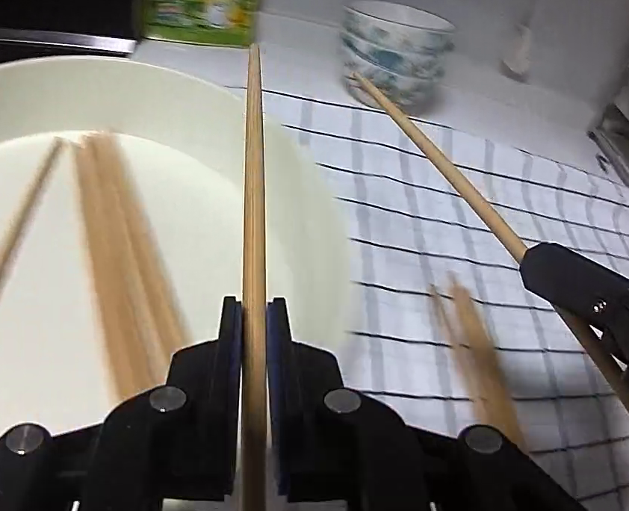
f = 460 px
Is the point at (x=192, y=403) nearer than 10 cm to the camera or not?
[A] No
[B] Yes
B

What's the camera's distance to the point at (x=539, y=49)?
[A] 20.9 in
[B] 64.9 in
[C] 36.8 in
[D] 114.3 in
A

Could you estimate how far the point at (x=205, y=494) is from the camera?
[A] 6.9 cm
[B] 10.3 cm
A

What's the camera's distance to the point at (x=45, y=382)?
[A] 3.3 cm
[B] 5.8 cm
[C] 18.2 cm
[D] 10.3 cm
C

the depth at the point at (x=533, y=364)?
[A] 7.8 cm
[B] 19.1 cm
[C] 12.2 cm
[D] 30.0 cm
D

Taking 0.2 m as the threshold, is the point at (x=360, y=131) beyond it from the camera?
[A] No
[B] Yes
B

